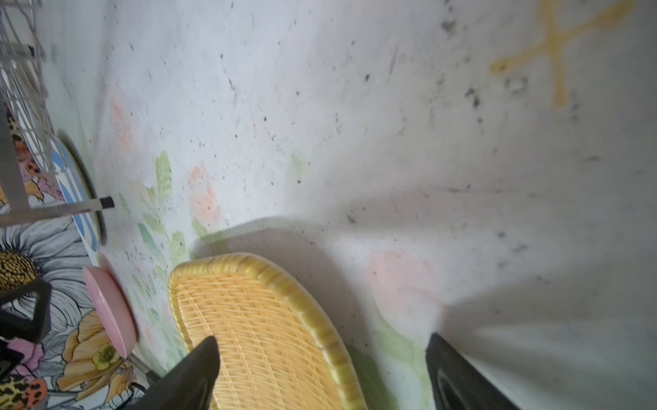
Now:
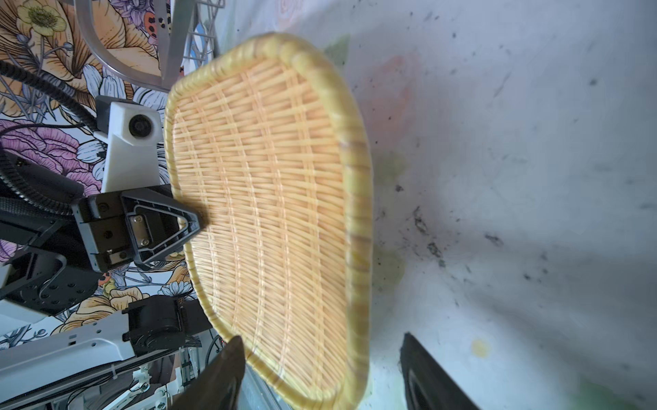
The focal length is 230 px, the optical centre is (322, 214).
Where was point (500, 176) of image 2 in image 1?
[265, 237]
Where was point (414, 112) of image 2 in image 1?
[218, 203]
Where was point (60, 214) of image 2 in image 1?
out of view
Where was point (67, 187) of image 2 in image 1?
out of view
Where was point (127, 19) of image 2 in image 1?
out of view
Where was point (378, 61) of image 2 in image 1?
[188, 171]
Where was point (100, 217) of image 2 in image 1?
out of view
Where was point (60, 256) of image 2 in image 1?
out of view
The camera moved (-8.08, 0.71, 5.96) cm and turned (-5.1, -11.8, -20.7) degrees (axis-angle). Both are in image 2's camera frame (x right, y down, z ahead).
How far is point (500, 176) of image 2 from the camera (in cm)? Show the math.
In image 1: (265, 237)
Lens distortion: small
With the camera's turn undone = (265, 237) rotated by (5.1, 11.8, 20.7) degrees = (312, 204)
Disparity in x = 312 - 500 = -188 px
Pixels from centre = 312 - 322 = -10 px
Depth = (focal length * move right - pixels from centre * move ahead) / disparity = (230 * (-8.08) - (-10) * 5.96) / (-188) = (-1858.4 - (-59.6)) / (-188) = -1798.8 / (-188) = 9.6 cm
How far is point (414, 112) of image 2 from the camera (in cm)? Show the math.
In image 1: (218, 203)
Lens distortion: small, but non-square pixels can throw off triangulation
Estimated depth ~ 12.2 cm
